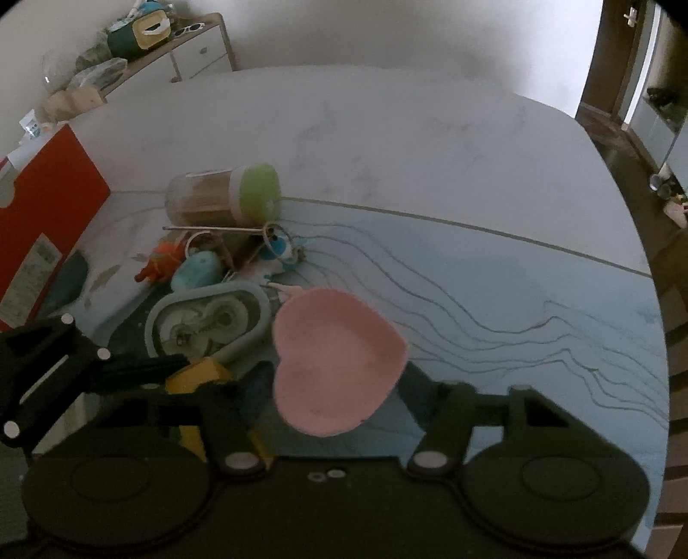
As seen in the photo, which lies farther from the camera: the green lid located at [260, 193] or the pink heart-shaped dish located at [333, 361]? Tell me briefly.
The green lid sits farther back.

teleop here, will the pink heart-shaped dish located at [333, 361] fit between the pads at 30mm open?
nope

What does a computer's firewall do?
Filters network traffic

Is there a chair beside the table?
Yes, on the right.

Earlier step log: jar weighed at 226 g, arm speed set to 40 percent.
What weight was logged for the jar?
226 g

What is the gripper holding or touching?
It appears to be holding a pink heart-shaped object between its fingers.

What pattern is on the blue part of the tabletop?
It has thin, dark wavy lines running across it.

